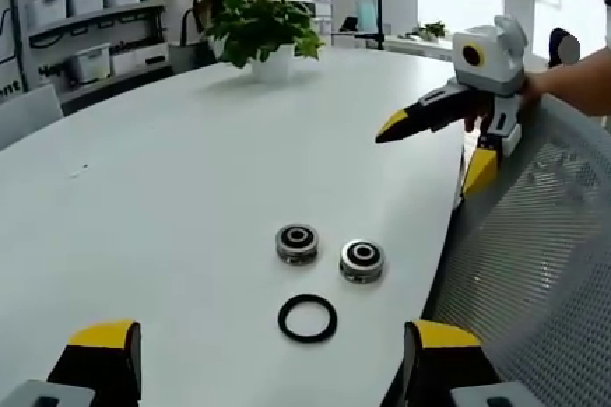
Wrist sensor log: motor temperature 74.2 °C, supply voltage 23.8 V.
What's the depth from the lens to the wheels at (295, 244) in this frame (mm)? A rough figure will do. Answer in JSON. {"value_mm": 277}
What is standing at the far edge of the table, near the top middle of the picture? It is a leafy green plant in a white pot.
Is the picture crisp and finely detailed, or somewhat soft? The picture is somewhat soft, with little fine detail in the background.
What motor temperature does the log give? 74.2 °C
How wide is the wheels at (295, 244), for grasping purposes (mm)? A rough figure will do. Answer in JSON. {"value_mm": 40}
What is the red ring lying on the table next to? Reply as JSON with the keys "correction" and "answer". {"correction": "The ring is black, not red.", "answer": "It lies next to two round metal parts."}
